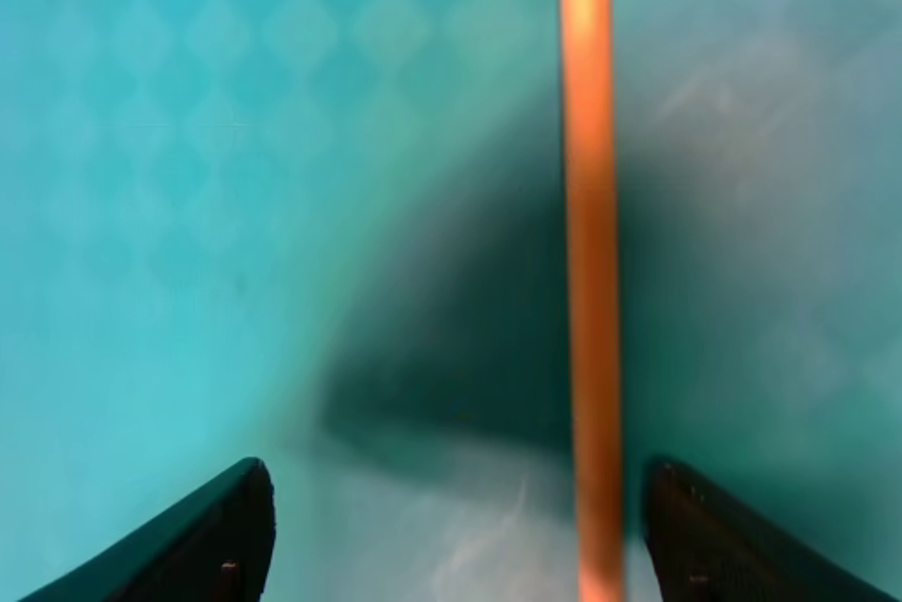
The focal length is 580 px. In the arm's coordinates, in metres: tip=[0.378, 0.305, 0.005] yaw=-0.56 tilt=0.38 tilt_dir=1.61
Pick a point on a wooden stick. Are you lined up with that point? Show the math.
Wooden stick: pixel (584, 149)
Where the gripper would land: (469, 469)
Error right in the image: about 0.018 m
Error up in the image: about 0.056 m
Image right, in the arm's axes = (cos(yaw), sin(yaw)) = (cos(-0.56), sin(-0.56)) = (0.847, -0.531)
Image up, in the arm's axes = (-sin(yaw), cos(yaw)) = (0.531, 0.847)
Move = error right * image right + error up * image up = 0.018 * (0.847, -0.531) + 0.056 * (0.531, 0.847) = (0.045, 0.038) m
Target = tip + move = (0.378, 0.305) + (0.045, 0.038) = (0.423, 0.343) m
Distance to move = sqrt(0.045^2 + 0.038^2) = 0.059 m
Lined up (within 0.02 m)? 0.059 >= 0.02, so no
